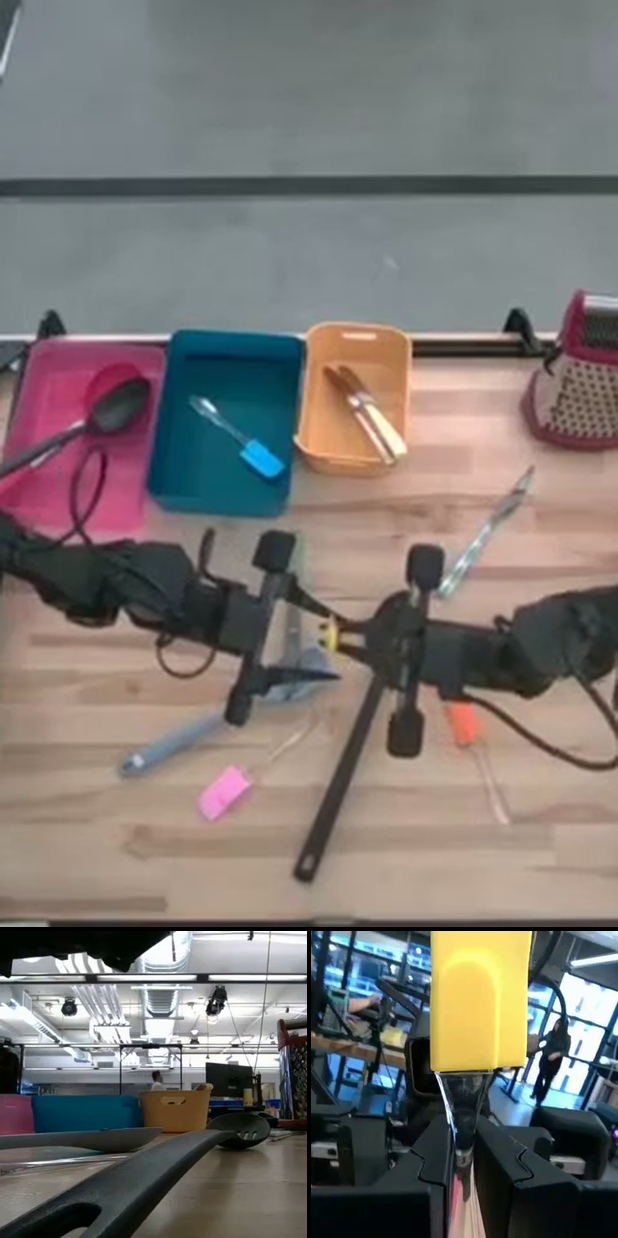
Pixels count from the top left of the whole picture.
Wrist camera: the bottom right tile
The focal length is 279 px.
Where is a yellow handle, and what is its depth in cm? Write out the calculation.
Pixel: (477, 1000)
Edge pixels: (430, 1001), (527, 1001)
Size in the image = 527 − 430 = 97 px
True size ≈ 2.9 cm
Depth = focal length × true size ÷ size in the image = 279 × 2.9 ÷ 97 = 8.3 cm
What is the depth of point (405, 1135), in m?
0.180
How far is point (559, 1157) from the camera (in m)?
0.168
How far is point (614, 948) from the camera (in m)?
3.744
